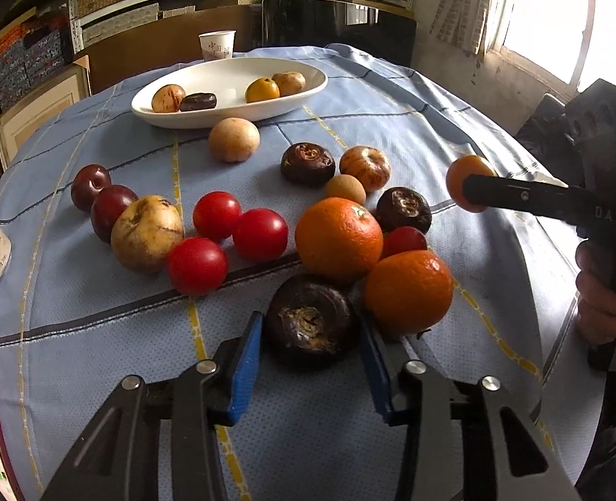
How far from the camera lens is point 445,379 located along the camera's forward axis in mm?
66

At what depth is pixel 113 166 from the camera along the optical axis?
0.200 meters

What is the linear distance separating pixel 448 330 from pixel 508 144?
38.9 centimetres

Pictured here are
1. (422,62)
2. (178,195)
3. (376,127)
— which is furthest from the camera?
(422,62)

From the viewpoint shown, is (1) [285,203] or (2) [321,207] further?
(1) [285,203]

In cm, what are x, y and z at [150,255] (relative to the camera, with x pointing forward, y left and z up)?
(12.0, 8.4, -0.2)

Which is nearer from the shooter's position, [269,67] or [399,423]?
[399,423]

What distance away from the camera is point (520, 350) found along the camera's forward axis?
0.108 metres

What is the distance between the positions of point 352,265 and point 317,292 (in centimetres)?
2.1

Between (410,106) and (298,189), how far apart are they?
0.919ft

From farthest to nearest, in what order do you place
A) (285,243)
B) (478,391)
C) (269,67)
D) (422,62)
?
(422,62), (269,67), (285,243), (478,391)

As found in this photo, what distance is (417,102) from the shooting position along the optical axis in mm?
331

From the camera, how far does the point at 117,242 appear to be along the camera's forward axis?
0.116 metres

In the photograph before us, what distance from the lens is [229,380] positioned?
0.238 feet

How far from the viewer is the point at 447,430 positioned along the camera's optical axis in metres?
0.046

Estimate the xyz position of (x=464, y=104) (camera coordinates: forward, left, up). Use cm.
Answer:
(37.2, -29.8, 28.1)

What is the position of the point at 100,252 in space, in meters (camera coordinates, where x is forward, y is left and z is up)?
(0.143, 0.149, -0.001)

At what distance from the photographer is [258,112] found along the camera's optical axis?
0.713 ft

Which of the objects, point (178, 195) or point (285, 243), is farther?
point (178, 195)

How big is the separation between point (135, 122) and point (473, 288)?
1.341 feet

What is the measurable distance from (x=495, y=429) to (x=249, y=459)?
3.80 inches

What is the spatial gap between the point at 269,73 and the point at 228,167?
25.6 centimetres

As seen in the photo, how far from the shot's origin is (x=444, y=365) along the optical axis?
113 millimetres
